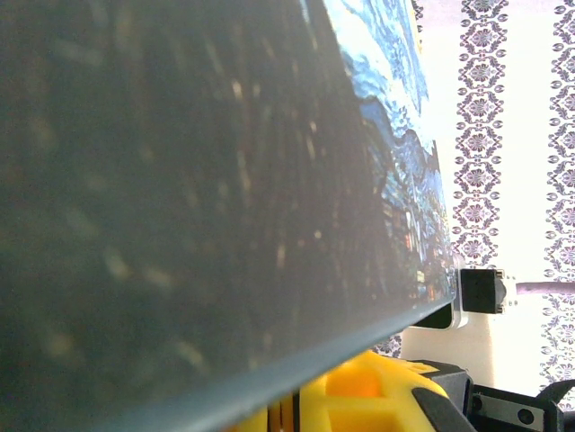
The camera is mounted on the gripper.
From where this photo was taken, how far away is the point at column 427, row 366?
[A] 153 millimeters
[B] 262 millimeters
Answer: A
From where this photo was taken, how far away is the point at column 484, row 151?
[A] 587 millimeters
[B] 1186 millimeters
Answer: A
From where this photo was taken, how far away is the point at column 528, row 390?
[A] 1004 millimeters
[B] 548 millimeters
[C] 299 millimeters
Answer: B
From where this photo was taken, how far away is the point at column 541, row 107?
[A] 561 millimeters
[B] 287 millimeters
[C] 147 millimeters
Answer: A
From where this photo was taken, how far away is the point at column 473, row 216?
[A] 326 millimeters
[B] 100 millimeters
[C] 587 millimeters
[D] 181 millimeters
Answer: C
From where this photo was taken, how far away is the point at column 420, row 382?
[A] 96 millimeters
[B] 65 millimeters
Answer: B
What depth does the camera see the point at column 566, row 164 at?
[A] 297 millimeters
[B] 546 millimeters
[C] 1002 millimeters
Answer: B
